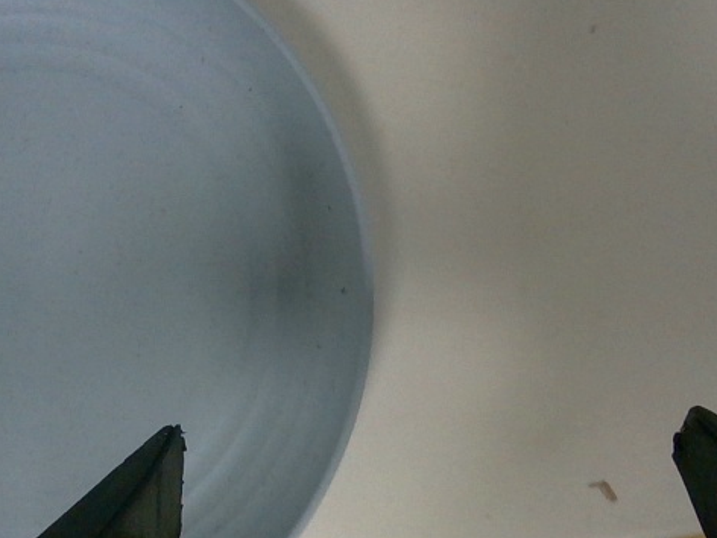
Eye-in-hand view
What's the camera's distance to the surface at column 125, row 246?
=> Around 192 millimetres
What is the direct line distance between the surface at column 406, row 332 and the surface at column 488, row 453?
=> Around 47 millimetres
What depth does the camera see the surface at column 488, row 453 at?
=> Around 191 millimetres
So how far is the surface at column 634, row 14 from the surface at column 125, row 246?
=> Around 183 millimetres
